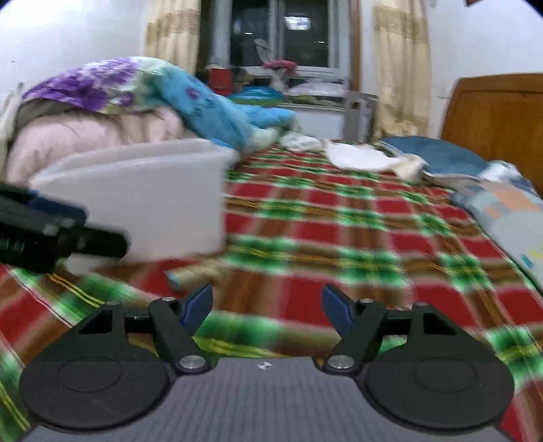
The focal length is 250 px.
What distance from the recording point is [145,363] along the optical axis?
2.01 inches

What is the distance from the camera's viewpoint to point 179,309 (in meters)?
0.091

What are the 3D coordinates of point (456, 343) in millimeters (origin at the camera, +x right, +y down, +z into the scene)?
(55, 34, 53)

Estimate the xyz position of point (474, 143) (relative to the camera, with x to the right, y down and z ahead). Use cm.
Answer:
(97.9, -39.8, 85.0)

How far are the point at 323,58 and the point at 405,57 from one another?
96.2 centimetres

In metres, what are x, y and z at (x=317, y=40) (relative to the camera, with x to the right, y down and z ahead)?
(0.517, -1.911, 2.043)

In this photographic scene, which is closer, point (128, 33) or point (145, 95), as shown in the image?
point (145, 95)

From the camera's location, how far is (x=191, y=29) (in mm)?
1590

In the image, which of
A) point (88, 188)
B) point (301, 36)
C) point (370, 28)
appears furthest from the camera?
point (301, 36)

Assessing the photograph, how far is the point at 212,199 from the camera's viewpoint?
0.317 m

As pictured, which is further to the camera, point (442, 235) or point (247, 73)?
point (247, 73)

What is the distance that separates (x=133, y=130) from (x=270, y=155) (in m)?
0.590

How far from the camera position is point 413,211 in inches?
19.16

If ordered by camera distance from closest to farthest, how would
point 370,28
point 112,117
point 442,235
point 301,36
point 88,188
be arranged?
point 88,188 → point 442,235 → point 112,117 → point 370,28 → point 301,36

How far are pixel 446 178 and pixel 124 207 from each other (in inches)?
32.65

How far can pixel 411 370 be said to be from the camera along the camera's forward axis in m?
0.048

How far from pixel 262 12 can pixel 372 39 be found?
1.336 m

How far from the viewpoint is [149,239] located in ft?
0.993

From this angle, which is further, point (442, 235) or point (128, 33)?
point (128, 33)

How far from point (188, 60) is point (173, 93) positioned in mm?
1691

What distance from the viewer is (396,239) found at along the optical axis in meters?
0.385

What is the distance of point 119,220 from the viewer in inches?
10.71

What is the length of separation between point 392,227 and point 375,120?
5.326 feet
